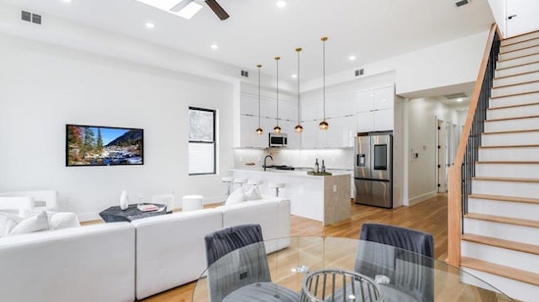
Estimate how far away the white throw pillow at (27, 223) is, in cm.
199.6
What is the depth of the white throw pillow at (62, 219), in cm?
224.0
